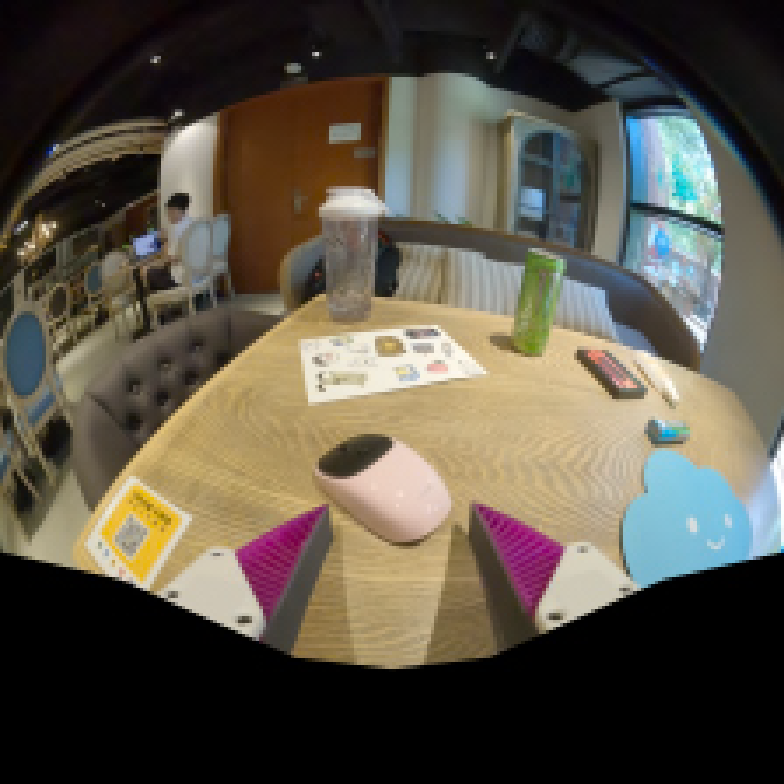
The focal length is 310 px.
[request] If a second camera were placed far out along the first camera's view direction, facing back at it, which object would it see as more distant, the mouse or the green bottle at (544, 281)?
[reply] The mouse.
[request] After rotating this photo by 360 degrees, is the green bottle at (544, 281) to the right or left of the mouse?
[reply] Right.
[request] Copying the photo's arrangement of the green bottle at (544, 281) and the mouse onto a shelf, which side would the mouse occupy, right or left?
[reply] Left.
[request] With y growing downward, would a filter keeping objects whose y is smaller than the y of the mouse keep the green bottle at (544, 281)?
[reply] Yes.
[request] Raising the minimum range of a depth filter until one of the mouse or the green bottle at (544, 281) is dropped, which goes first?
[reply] The mouse.
